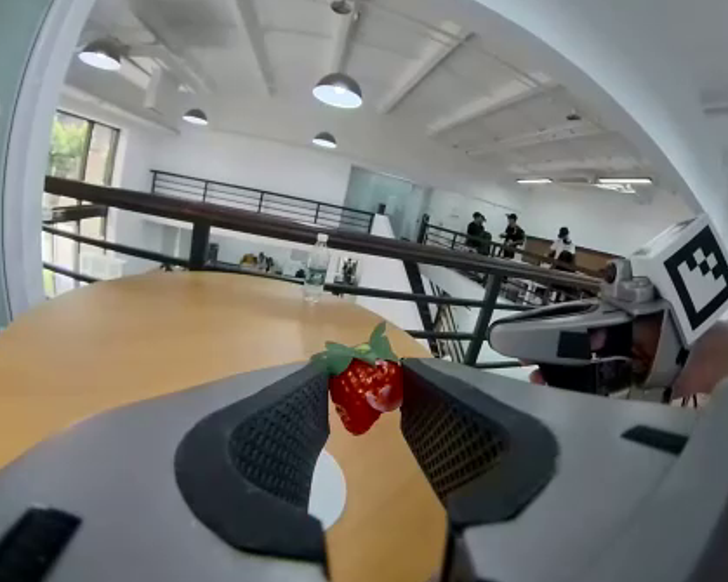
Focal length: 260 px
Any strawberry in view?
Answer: yes
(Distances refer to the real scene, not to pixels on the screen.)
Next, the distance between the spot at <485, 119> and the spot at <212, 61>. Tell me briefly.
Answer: Looks like 5.51 meters.
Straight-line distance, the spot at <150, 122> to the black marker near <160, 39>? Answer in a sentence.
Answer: I can't see the black marker here.
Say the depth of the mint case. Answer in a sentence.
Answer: I don't see a mint case.
